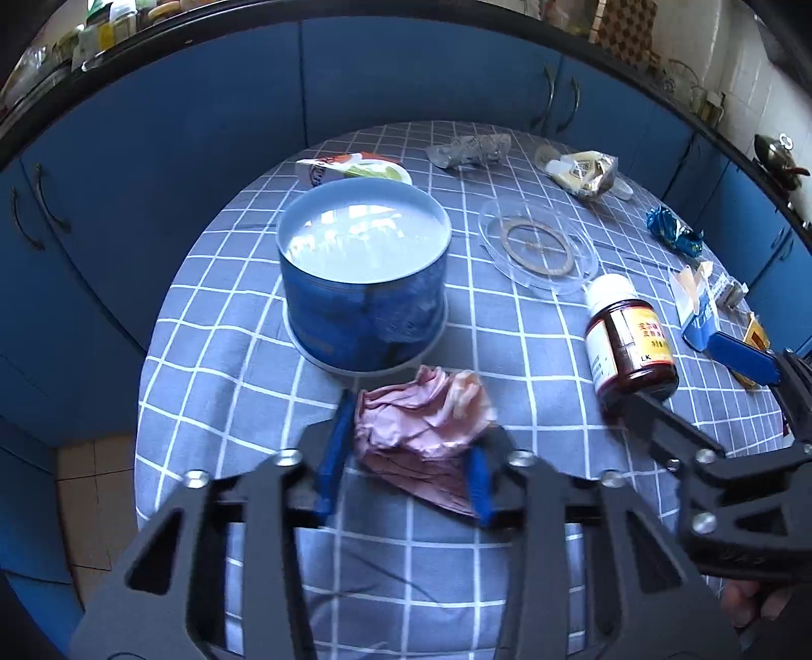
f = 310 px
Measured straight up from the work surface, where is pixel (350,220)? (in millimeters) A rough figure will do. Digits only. 46
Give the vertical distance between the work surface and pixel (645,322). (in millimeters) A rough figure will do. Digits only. 39
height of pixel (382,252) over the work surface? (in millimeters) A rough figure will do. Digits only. 48
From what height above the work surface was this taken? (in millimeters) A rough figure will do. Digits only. 126
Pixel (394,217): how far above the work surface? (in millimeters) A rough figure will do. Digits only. 48
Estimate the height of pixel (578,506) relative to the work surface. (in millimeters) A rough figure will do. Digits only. 51
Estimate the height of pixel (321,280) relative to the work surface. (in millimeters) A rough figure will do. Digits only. 49
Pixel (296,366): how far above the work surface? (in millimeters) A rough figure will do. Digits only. 0
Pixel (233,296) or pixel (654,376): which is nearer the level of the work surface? pixel (233,296)
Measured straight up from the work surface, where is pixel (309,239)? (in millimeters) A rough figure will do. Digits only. 46
